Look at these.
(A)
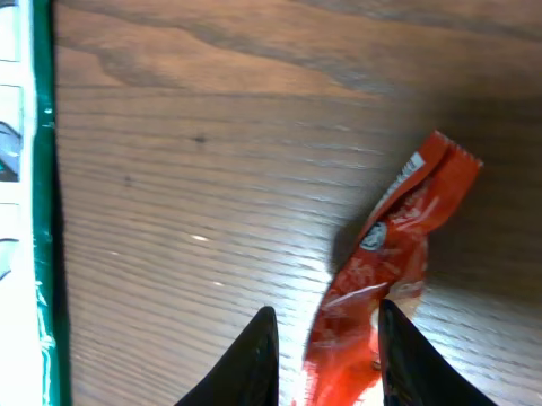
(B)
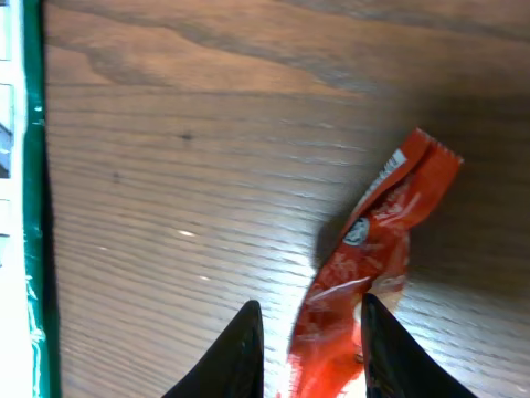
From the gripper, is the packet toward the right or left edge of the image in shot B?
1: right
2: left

1

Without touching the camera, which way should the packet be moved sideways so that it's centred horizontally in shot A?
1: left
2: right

1

